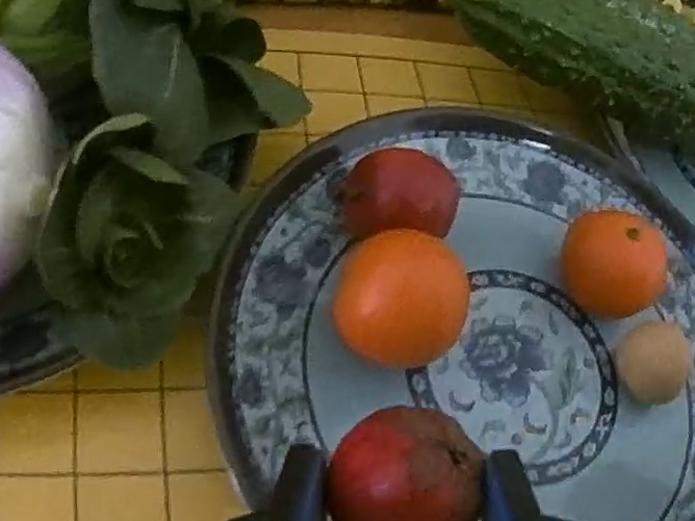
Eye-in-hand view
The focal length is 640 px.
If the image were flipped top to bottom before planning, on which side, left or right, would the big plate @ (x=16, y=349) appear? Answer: left
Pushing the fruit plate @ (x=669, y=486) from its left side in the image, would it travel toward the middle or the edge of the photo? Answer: the edge
